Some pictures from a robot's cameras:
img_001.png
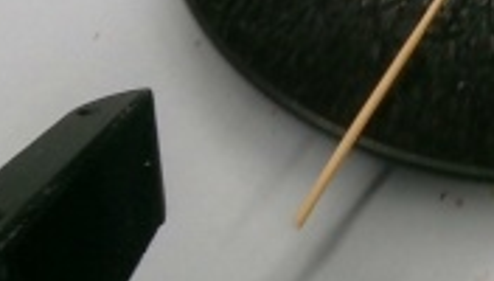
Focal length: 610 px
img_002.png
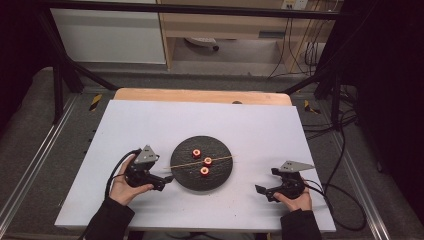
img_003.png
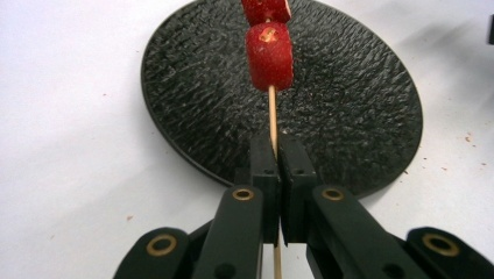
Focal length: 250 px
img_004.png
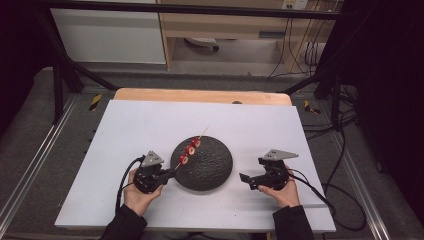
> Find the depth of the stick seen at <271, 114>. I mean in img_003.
11.0 cm
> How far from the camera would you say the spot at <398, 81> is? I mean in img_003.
20.4 cm
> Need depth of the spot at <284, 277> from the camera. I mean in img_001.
15.7 cm
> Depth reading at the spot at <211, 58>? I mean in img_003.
19.8 cm
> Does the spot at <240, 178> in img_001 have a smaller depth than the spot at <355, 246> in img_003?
Nope
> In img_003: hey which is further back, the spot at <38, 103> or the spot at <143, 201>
The spot at <38, 103>
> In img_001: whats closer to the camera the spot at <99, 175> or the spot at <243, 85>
The spot at <99, 175>
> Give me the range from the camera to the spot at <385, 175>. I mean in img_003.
15.5 cm
